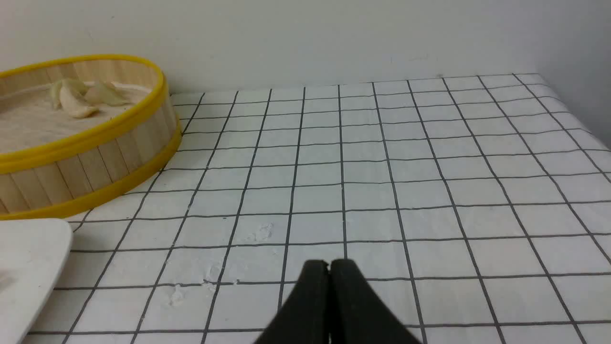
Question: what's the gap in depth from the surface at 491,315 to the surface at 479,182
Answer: 30.9 cm

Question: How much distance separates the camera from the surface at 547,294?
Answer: 29.0 cm

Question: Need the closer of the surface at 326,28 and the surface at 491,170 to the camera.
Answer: the surface at 491,170

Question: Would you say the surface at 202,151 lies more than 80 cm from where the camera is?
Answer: no

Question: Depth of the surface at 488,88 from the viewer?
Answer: 54.8 cm

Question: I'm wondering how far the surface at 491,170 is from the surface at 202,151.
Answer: 29.7 cm

